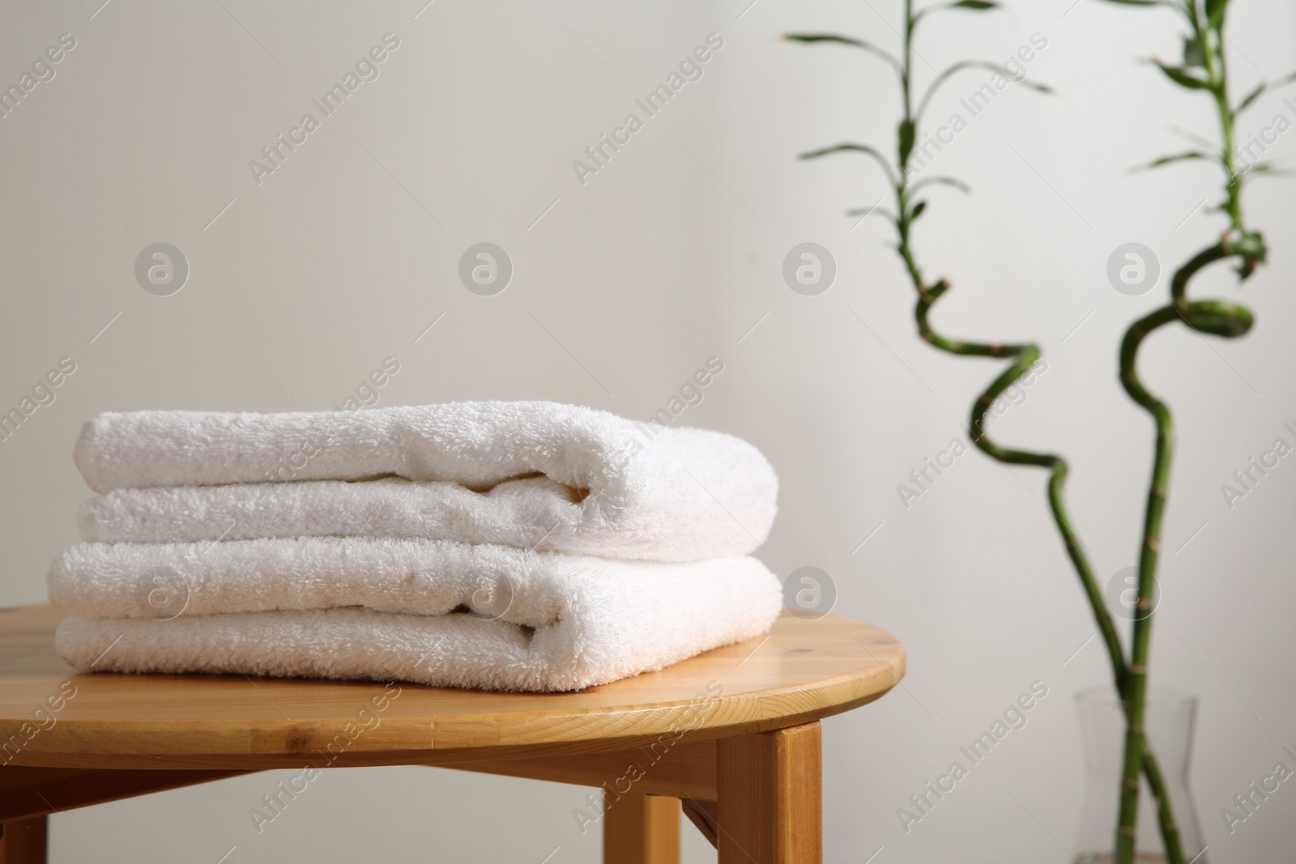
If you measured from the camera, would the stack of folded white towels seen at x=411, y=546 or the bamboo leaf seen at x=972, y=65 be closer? The stack of folded white towels.
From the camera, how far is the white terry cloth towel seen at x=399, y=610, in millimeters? About 674 mm.
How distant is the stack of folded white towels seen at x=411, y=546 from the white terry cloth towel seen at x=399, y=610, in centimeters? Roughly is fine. About 3 cm.
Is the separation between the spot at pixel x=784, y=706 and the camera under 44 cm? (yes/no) No.
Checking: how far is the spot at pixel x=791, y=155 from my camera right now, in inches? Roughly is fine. About 55 in.
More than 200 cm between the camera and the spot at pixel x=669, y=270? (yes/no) No.
